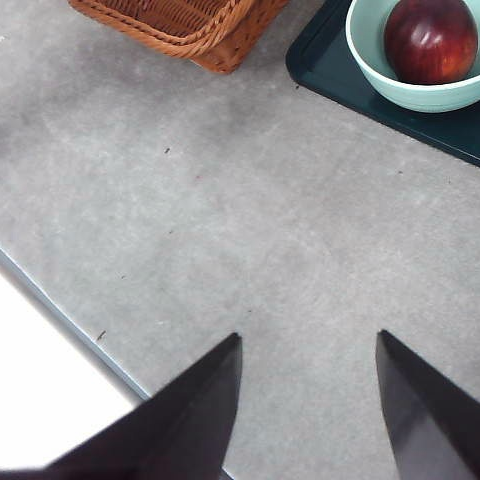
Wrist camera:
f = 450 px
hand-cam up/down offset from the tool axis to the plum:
up: 8 centimeters
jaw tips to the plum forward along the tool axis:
20 centimeters
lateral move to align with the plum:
right: 8 centimeters
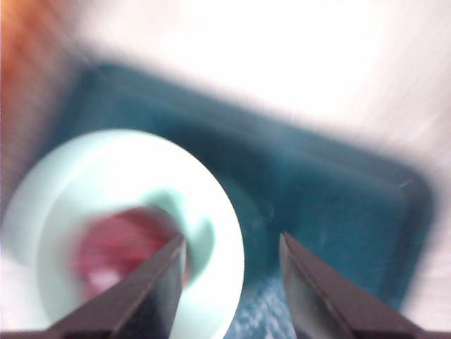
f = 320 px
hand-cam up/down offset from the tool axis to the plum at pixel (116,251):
down: 3 centimeters
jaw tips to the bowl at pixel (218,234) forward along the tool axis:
5 centimeters
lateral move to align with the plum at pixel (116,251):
left: 6 centimeters
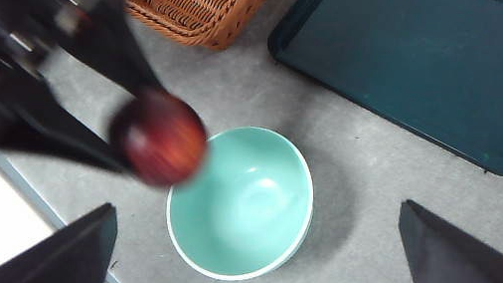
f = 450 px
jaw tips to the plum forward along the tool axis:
10 centimeters
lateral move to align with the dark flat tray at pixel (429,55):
right: 16 centimeters
